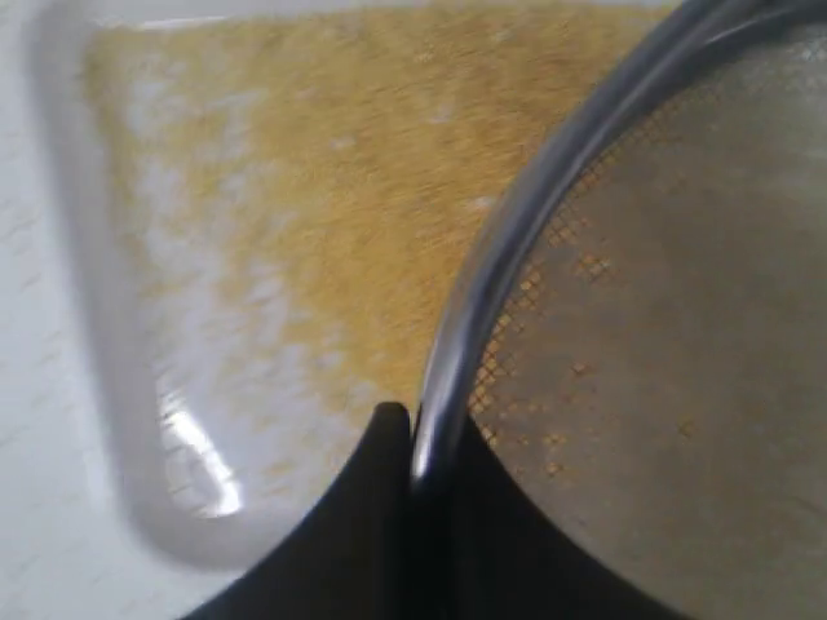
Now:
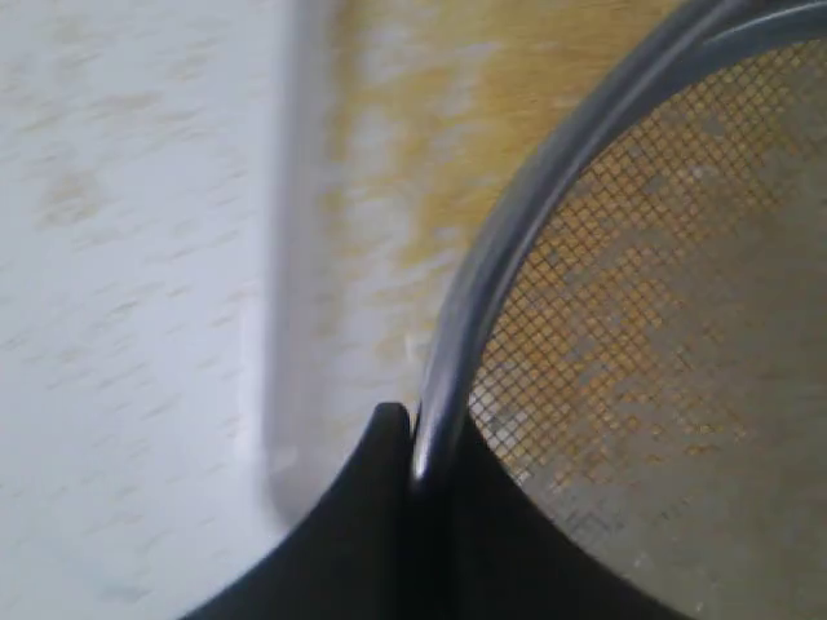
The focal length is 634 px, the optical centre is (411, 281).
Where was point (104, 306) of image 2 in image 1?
out of view
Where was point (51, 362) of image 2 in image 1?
out of view
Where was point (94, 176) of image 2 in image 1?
out of view
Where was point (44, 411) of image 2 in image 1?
out of view
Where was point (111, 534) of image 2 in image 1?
out of view
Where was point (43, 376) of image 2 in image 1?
out of view
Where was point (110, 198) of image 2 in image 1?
out of view
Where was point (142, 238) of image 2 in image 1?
out of view
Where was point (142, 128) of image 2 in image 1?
out of view
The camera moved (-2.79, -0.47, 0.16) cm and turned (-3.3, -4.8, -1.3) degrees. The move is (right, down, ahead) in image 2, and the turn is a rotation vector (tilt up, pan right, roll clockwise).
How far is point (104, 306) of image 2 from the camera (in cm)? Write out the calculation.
Same point in image 1: out of view, so can't triangulate
Depth by eye ≈ 20.3 cm
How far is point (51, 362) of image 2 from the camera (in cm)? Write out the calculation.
Same point in image 1: out of view, so can't triangulate
Depth by eye ≈ 20.4 cm
